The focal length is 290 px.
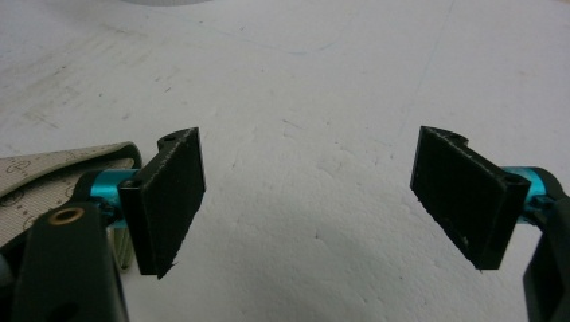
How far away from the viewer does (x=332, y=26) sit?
0.243 m

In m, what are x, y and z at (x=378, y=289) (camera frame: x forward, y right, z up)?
(0.119, 0.038, -0.053)

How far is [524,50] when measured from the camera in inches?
8.69

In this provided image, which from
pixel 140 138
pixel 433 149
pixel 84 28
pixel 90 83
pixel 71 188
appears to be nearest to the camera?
pixel 433 149

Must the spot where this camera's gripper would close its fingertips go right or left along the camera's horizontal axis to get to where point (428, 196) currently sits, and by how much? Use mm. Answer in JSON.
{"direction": "right", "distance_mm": 40}

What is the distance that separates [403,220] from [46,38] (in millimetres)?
295

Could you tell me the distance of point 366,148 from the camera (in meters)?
0.164

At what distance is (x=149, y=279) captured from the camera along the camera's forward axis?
0.122 metres

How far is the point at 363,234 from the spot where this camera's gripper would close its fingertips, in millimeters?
44

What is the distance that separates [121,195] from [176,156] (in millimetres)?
22

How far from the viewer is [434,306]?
0.115m

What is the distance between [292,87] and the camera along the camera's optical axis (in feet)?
0.642

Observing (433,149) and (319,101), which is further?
(319,101)

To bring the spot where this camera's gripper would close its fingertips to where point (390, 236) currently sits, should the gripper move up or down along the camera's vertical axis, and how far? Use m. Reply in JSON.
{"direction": "down", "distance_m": 0.028}

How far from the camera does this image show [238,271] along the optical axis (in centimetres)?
12.3

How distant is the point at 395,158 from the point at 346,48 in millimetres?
107

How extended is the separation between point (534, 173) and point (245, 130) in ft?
0.433

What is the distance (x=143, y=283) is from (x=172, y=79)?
136mm

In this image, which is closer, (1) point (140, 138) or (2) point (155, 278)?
(2) point (155, 278)

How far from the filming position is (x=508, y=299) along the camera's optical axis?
0.116m

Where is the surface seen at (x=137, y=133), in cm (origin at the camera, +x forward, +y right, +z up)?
(17.1, -8.6, 1.6)

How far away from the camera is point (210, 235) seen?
133 millimetres

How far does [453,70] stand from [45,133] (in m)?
0.269

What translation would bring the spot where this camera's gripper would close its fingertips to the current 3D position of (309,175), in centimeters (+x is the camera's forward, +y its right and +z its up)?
(4.1, 0.4, -0.1)

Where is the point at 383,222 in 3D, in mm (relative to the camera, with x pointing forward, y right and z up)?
(137, 47, -29)

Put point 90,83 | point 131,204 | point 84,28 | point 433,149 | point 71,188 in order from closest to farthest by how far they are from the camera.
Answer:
point 131,204, point 433,149, point 71,188, point 90,83, point 84,28
